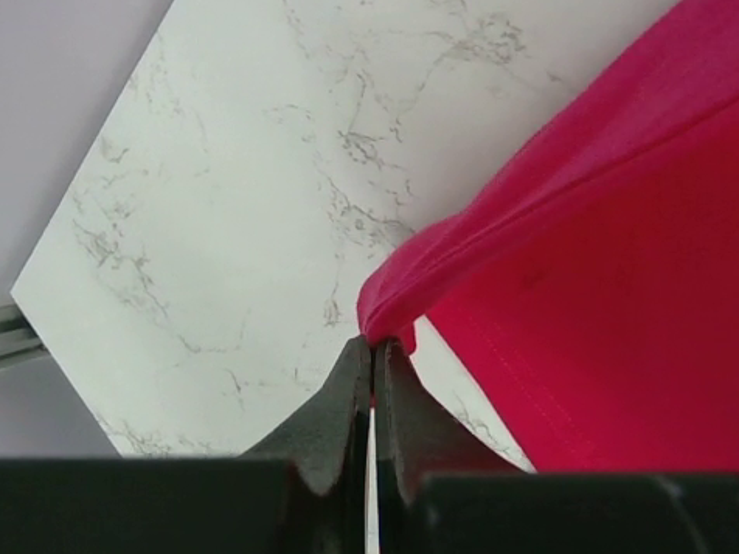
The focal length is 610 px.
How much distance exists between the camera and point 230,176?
285 mm

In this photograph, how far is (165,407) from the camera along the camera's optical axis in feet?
1.097

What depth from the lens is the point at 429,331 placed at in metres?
0.250

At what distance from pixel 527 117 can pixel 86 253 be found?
9.99 inches

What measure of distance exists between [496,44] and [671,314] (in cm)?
11.3

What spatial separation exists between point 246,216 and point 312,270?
0.141 feet

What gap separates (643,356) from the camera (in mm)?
208

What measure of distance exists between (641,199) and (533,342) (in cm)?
6.4

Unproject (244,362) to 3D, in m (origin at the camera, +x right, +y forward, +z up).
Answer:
(-0.062, 0.302, -0.042)

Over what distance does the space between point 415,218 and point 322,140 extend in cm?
5.3

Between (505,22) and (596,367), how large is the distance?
0.127 m

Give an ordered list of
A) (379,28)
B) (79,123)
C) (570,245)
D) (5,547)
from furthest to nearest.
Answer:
(79,123) → (379,28) → (570,245) → (5,547)

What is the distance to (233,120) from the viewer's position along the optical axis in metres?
0.279

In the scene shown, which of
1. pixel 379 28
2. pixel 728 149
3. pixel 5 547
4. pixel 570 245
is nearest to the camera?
pixel 5 547

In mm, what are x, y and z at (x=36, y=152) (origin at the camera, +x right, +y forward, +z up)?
(-171, 313, 64)

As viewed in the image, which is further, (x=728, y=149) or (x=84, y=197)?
(x=84, y=197)

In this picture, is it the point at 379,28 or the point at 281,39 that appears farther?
the point at 281,39

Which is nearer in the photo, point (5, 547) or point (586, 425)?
point (5, 547)

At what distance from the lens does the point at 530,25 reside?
0.692ft

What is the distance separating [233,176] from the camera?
28.5cm

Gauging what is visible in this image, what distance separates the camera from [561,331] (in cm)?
21.9

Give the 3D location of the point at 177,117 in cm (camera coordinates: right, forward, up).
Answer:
(-9.2, 29.4, 7.7)

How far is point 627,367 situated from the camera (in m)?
0.211
